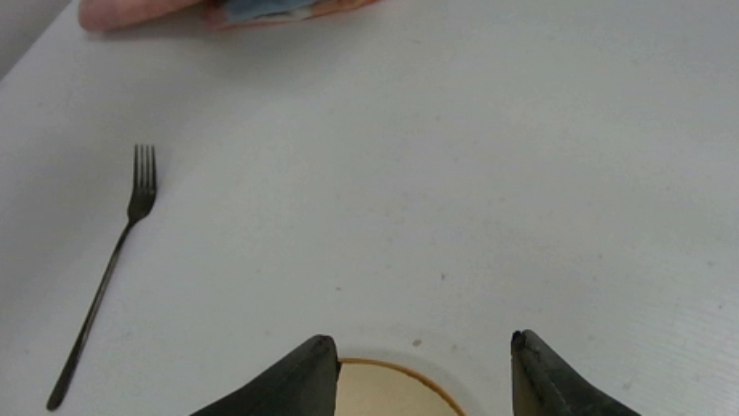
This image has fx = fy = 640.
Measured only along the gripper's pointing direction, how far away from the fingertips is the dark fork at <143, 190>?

292 mm

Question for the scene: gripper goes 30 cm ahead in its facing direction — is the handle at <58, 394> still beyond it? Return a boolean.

false

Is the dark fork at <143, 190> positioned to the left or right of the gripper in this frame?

left

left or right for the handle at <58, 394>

left

